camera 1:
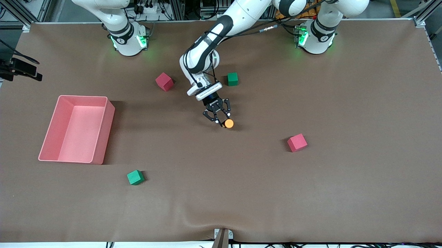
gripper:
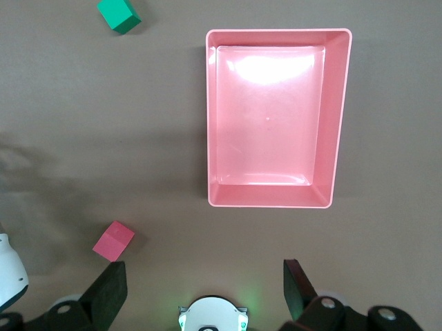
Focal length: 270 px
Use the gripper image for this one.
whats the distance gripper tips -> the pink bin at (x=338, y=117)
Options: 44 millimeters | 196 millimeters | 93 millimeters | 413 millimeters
413 millimeters
